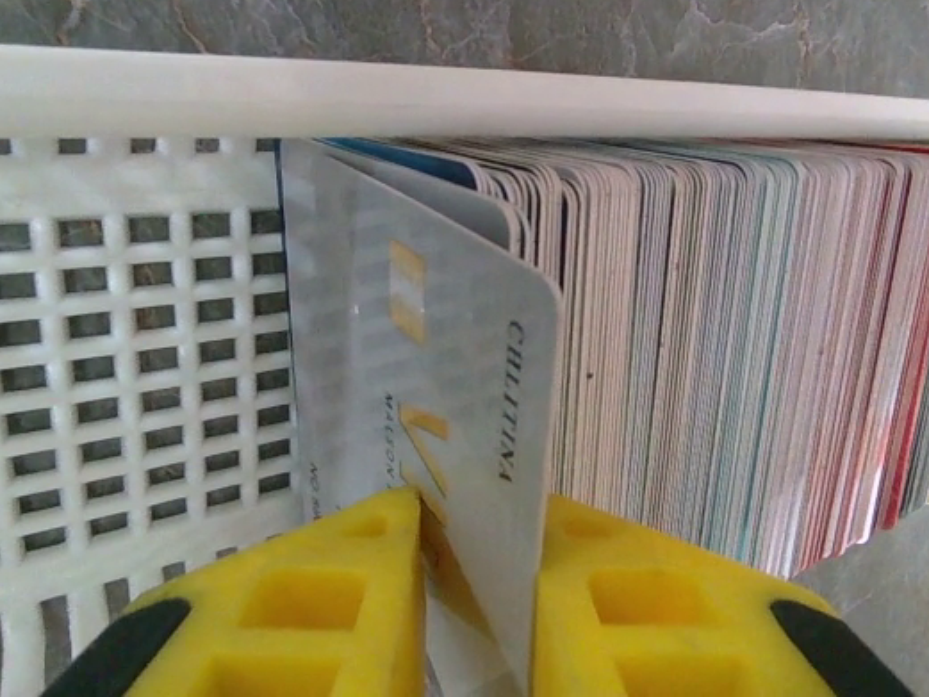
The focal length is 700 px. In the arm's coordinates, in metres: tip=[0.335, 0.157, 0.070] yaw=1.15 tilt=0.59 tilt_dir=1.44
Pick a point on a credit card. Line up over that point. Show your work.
Credit card: pixel (435, 359)
Where the gripper would land: (337, 380)
Offset right in the image: about -0.008 m (as if seen from straight overhead; perspective puts the point's pixel right of the landing spot)
Offset up in the image: about 0.027 m
Image right, in the arm's axes = (cos(yaw), sin(yaw)) = (cos(1.15), sin(1.15)) = (0.408, 0.913)
Image up, in the arm's axes = (-sin(yaw), cos(yaw)) = (-0.913, 0.408)
Move = offset right * image right + offset up * image up = -0.008 * (0.408, 0.913) + 0.027 * (-0.913, 0.408) = (-0.028, 0.004) m
New position = tip + move = (0.335, 0.157) + (-0.028, 0.004) = (0.307, 0.161) m
Distance to move = sqrt((-0.028)^2 + 0.004^2) = 0.028 m
Lined up to begin with (within 0.02 m)? 0.028 >= 0.02, so no
